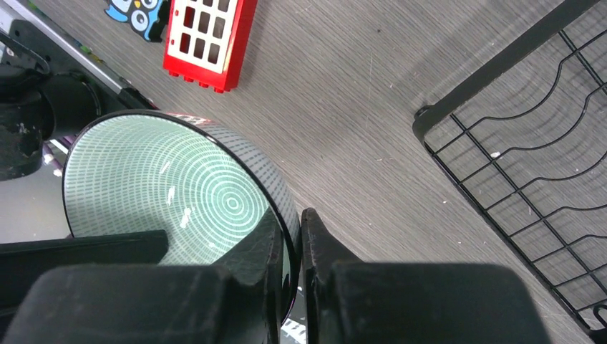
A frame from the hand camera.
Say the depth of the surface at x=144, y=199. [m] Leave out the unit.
0.157

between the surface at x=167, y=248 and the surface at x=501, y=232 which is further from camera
surface at x=501, y=232

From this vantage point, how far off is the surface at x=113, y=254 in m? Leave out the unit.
0.145

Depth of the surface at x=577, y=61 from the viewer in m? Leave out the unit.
0.242

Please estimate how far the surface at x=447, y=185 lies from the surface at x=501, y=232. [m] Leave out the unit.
0.071

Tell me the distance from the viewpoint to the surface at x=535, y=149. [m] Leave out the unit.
0.268

